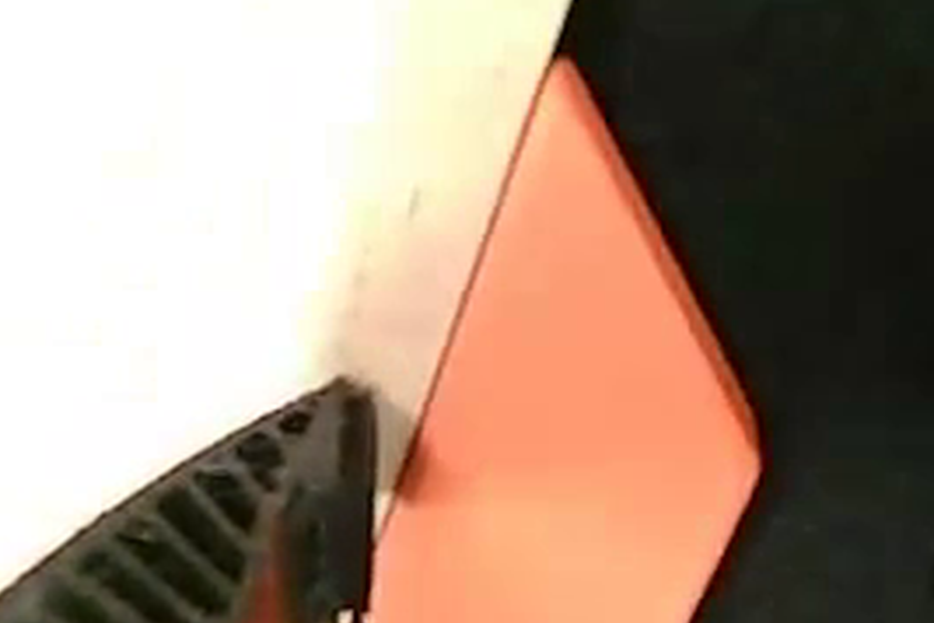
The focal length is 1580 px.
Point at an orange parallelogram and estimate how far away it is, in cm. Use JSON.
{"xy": [564, 449], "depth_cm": 12.4}
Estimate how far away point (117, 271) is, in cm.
12.1
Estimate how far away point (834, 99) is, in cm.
11.0
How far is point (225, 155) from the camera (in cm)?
11.5
